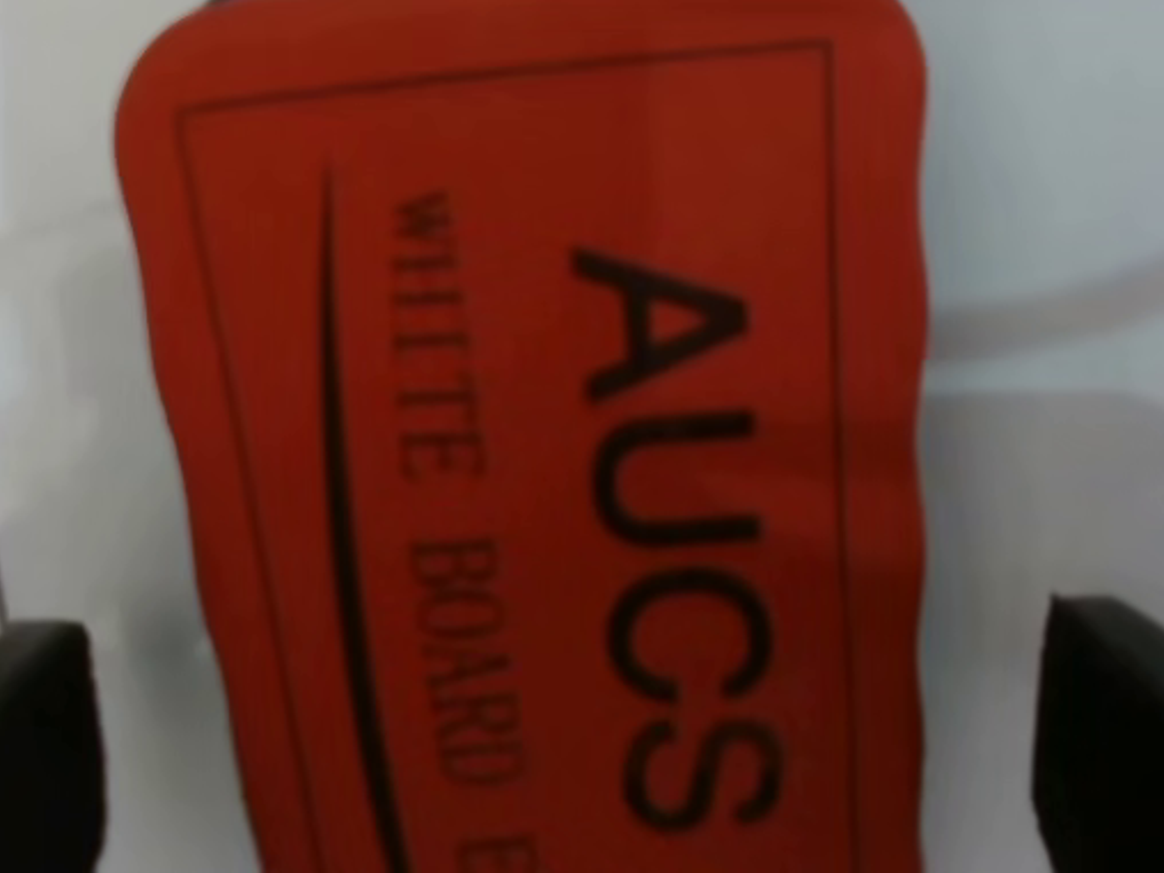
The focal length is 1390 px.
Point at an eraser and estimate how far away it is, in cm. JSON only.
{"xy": [523, 395], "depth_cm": 10.6}
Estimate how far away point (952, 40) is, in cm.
11.7
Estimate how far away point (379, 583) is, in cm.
11.1
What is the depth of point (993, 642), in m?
0.140
